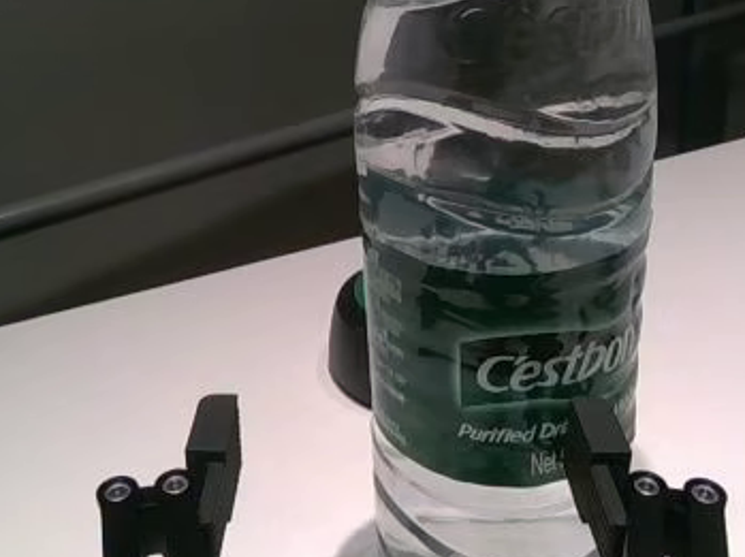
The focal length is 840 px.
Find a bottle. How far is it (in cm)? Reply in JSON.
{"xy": [506, 67], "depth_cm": 15.4}
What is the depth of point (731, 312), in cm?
36.8
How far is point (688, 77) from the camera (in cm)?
131.1
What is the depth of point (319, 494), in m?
0.280
